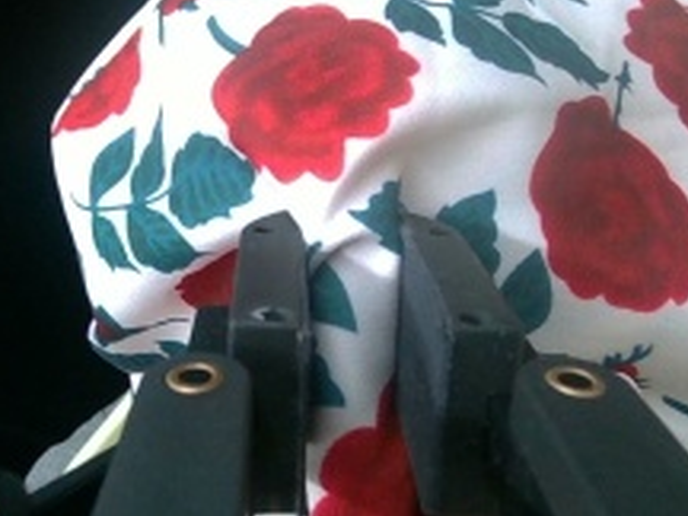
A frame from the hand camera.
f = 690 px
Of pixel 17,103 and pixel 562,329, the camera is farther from pixel 17,103.
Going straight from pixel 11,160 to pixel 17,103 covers 8.0 centimetres.
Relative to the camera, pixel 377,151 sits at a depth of 9.4 centimetres.
